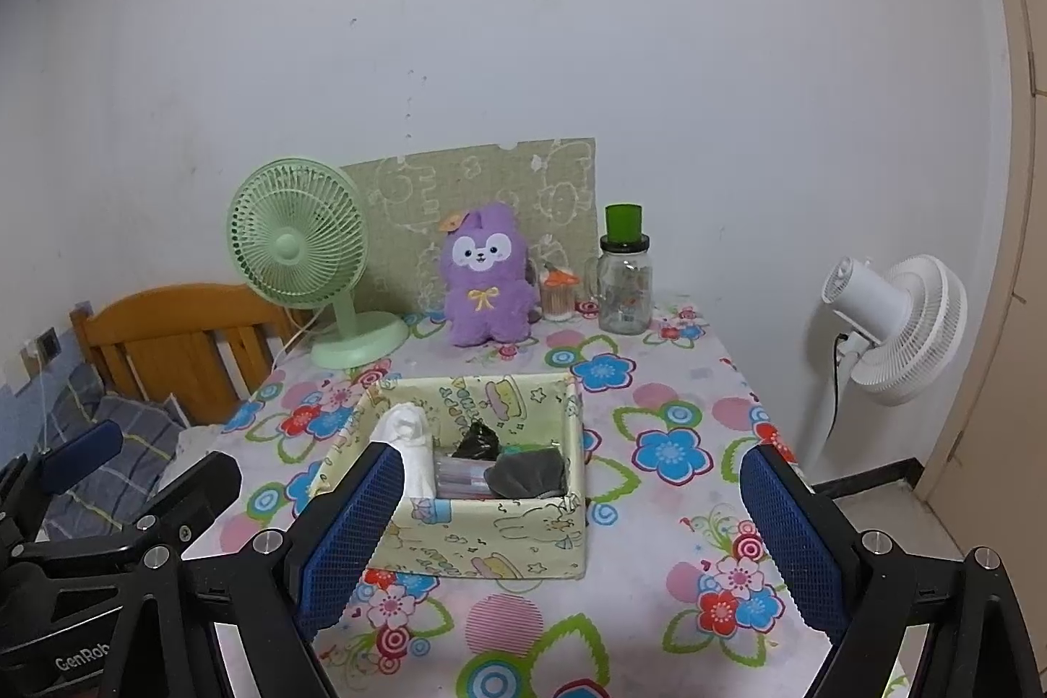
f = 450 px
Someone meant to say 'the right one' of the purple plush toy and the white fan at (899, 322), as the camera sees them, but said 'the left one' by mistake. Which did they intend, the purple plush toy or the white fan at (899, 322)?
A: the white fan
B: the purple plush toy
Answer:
A
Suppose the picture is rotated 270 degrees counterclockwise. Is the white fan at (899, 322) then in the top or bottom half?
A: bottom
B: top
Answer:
A
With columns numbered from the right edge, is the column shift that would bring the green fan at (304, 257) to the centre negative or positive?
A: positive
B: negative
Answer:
B
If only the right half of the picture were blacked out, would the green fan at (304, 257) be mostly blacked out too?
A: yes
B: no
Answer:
B
